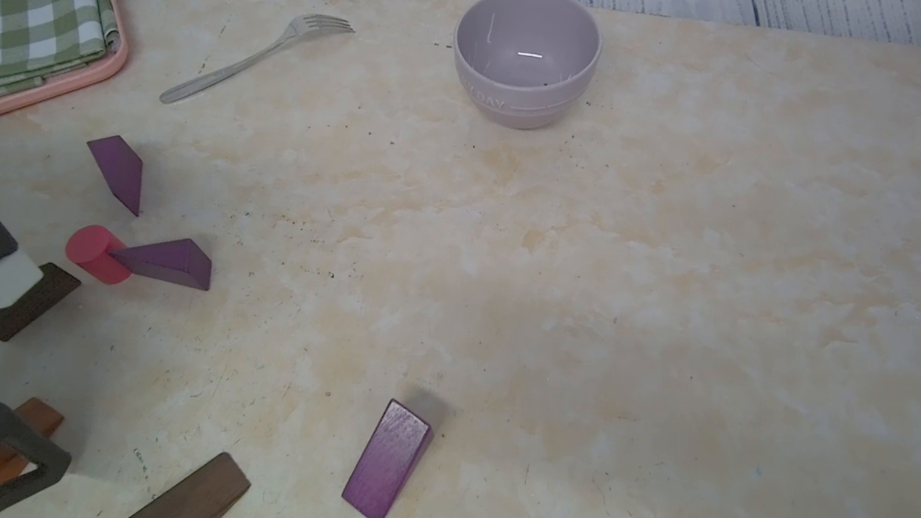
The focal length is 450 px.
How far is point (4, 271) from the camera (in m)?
0.232
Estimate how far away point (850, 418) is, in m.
0.277
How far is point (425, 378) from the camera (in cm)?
29.5
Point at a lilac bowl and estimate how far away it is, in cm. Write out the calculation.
Pixel: (526, 36)
Edges: (458, 22), (586, 86)
Size in pixels = √((586 − 458)² + (86 − 22)²) = 143 px
Physical size ≈ 11.3 cm
Distance from the camera = focal length × physical size ÷ size in pixels = 450 × 11.3 ÷ 143 = 35.6 cm
